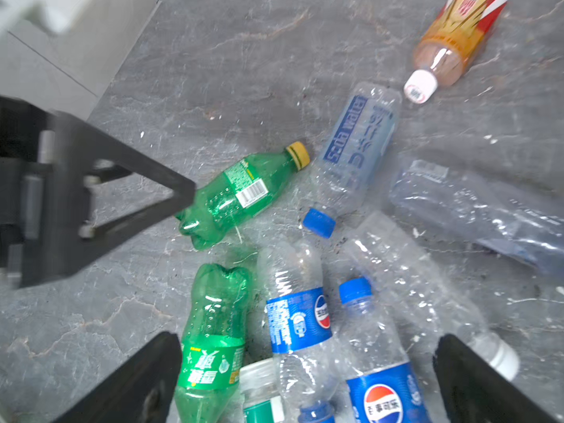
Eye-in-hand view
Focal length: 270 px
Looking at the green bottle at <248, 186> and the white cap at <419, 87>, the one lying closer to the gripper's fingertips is the green bottle.
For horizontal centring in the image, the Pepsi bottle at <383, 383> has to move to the left.
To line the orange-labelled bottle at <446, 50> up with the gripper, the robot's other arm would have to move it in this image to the left.
